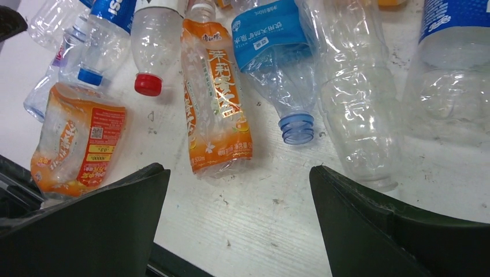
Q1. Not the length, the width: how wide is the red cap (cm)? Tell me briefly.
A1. Around 3.2cm across.

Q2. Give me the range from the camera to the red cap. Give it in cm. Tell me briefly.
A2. 30.2cm, roughly.

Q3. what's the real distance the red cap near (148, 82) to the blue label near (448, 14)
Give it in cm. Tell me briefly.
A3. Close to 29.1cm.

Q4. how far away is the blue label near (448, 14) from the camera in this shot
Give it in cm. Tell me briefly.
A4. Depth: 18.0cm.

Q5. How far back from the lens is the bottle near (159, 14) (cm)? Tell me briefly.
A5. Close to 30.7cm.

